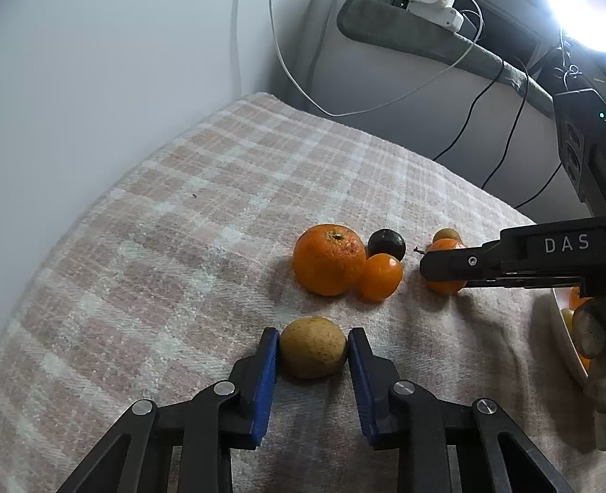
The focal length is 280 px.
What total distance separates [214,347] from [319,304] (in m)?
0.059

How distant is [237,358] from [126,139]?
0.588 feet

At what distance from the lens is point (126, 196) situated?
0.547ft

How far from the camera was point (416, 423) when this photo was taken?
58mm

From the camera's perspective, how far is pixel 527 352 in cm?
14.9

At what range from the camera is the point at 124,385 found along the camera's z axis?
0.091 m

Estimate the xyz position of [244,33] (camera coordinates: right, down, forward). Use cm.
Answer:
(-6.9, -24.5, 24.3)

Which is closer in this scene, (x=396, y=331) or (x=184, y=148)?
(x=396, y=331)

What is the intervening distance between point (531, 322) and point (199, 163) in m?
0.312

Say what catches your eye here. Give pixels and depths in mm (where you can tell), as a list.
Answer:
- dark round fruit (387, 244): 171 mm
- plaid cloth (193, 217): 167 mm
- brown kiwi (314, 347): 103 mm
- bright lamp (599, 5)

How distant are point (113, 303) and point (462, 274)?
18.9 centimetres

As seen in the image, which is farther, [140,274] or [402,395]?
[140,274]

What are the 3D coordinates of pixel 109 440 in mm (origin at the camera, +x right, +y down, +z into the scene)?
(-54, 51, 47)

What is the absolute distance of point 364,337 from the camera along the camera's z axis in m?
0.110

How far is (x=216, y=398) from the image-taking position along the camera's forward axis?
72 mm

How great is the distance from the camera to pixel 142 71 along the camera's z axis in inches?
5.88

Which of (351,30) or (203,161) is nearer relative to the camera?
(203,161)

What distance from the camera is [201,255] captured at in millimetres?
148
